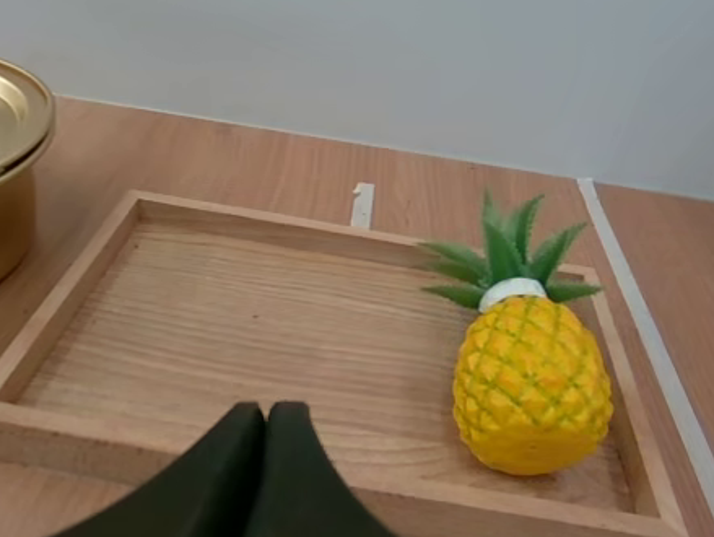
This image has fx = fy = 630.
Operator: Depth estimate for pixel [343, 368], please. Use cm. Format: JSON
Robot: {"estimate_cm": 28.4}
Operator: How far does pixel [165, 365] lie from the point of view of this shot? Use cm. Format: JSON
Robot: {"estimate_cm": 27.1}
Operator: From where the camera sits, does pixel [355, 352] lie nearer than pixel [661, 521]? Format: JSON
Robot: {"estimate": false}
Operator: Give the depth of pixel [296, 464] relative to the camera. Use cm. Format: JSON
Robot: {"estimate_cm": 9.1}
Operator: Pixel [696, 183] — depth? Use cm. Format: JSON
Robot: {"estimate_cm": 47.6}
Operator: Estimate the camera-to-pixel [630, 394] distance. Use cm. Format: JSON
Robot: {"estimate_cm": 27.3}
